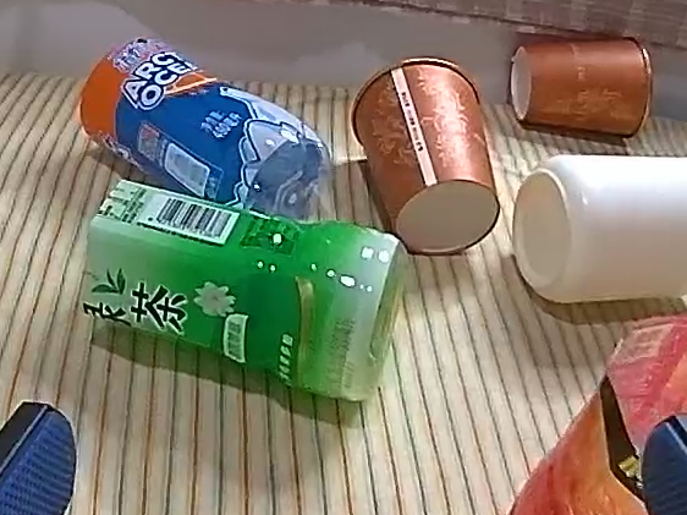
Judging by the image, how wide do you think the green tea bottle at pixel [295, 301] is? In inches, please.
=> 2.1 inches or so.
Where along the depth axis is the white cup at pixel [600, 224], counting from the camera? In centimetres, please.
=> Approximately 32.2 centimetres.
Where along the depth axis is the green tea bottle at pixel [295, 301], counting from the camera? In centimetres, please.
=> Its depth is about 26.4 centimetres.
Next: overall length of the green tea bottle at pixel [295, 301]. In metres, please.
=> I'd say 0.118 metres.
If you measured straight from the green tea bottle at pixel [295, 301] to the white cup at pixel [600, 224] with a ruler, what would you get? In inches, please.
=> Best guess: 5.7 inches.
